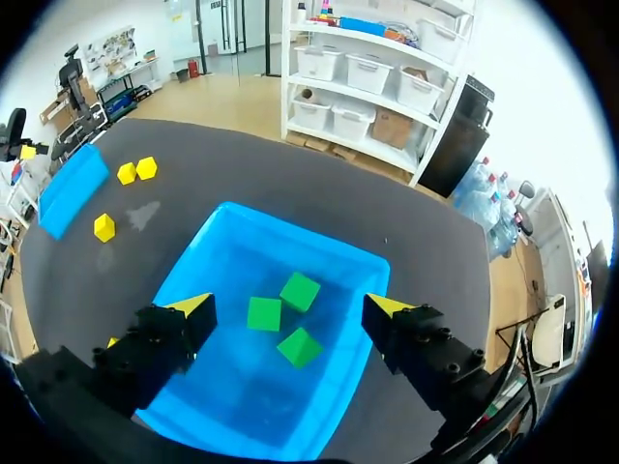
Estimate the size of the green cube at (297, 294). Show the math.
True size ≈ 3.0 cm
Edge pixels: (291, 306), (307, 278)
Size in pixels = sqrt((307 - 291)^2 + (306 - 278)^2) = 32 px
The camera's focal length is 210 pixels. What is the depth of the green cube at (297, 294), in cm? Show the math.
Depth = focal length * true size / size in pixels = 210 * 3.0 / 32 = 19.7 cm
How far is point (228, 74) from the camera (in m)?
2.776
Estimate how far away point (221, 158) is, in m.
0.342
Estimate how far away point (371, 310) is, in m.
0.095
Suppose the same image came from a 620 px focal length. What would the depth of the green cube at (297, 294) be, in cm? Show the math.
Depth = focal length * true size / size in pixels = 620 * 3.0 / 32 = 58.1 cm
